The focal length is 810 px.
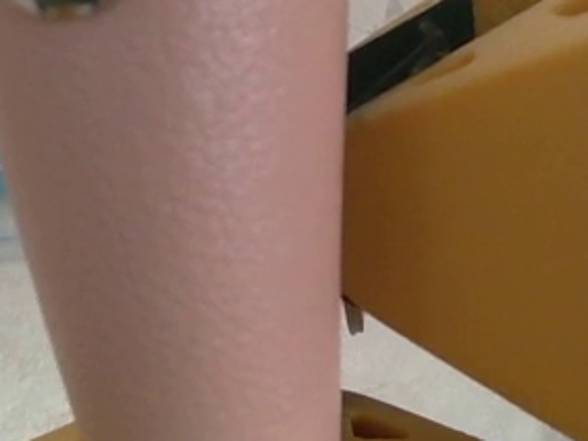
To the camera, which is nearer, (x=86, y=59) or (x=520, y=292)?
(x=86, y=59)

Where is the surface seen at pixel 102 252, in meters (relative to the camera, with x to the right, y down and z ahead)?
(-0.010, 0.002, 0.041)

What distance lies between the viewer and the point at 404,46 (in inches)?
3.73

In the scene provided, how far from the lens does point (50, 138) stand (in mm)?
39

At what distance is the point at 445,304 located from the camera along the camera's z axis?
0.063 m

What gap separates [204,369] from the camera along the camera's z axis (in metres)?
0.044

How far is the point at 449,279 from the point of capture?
0.061 m

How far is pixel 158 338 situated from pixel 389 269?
2.8 centimetres

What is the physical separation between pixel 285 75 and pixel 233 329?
0.014 metres

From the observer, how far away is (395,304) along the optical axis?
67 mm

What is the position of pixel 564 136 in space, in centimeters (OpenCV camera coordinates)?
(1.6, -0.5, 4.9)

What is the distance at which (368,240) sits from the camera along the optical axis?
67 mm

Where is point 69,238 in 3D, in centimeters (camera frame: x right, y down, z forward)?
(-1.2, 0.1, 4.1)

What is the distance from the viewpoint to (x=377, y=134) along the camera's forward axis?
61mm

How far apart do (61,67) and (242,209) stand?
0.44 inches

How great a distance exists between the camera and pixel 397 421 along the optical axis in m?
0.085

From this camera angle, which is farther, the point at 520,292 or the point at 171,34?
the point at 520,292
